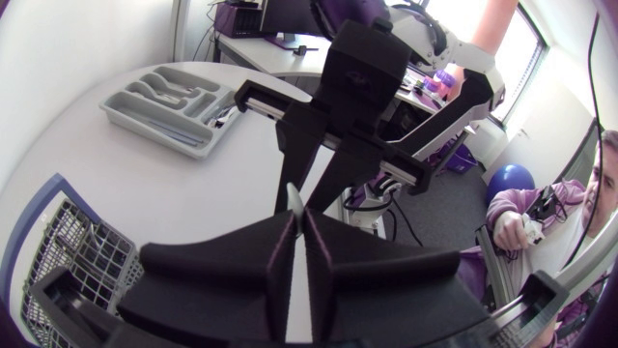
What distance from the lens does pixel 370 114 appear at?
5.47 inches

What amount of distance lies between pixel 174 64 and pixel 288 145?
2.808 feet

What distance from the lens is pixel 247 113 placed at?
2.006 feet

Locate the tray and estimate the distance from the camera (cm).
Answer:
(126, 106), 46.1 cm

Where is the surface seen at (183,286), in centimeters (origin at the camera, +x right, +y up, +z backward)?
(-2.4, -2.7, -3.6)

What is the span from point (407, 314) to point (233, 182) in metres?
0.43

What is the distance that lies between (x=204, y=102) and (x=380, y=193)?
503 mm

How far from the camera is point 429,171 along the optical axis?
0.14 meters

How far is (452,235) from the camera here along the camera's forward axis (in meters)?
1.50

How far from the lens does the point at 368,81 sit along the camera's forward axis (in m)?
0.11

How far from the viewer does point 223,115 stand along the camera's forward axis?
1.826ft

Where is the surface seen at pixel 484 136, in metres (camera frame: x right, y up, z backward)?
(2.915, 0.330, -2.541)

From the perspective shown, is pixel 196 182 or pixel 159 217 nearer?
pixel 159 217

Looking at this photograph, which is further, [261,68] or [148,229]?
[261,68]

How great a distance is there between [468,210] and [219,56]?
2785 millimetres

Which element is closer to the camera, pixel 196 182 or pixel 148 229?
pixel 148 229

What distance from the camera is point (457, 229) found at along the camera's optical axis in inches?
61.97

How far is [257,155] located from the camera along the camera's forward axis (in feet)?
1.65
